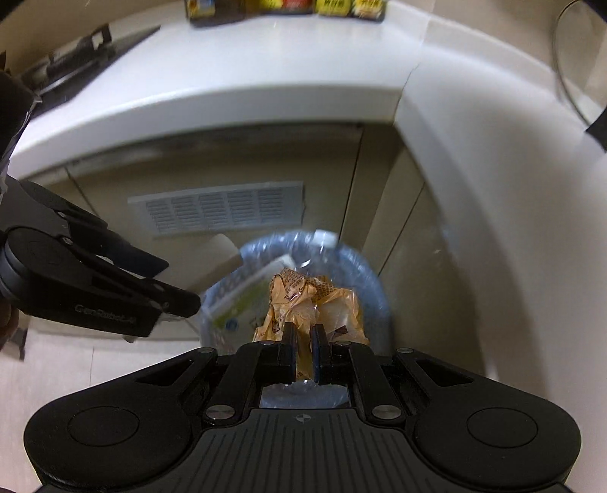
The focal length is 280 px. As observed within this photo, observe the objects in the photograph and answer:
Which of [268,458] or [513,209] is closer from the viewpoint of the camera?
[268,458]

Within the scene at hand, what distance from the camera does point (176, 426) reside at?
48mm

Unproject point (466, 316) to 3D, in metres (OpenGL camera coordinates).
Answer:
(0.127, -0.042, -0.184)

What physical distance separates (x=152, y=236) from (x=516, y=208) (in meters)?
0.402

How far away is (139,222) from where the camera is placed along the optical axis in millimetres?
332

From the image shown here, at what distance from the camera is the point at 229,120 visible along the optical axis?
8.77 inches

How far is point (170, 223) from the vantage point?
343mm

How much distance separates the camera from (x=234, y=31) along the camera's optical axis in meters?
0.306

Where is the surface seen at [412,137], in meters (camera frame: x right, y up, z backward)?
(0.098, 0.106, -0.214)

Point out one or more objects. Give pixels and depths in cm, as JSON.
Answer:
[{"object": "crumpled orange wrapper", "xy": [300, 300], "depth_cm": 14.0}]

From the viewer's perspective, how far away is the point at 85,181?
0.259 meters

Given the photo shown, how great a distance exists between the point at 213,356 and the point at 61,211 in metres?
0.122

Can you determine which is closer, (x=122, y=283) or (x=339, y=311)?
(x=122, y=283)

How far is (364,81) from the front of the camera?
0.652 ft

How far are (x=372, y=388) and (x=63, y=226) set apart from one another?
14.0cm

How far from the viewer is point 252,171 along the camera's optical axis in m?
0.293

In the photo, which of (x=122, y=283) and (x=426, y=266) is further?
(x=426, y=266)

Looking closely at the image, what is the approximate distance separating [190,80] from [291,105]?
0.095 m
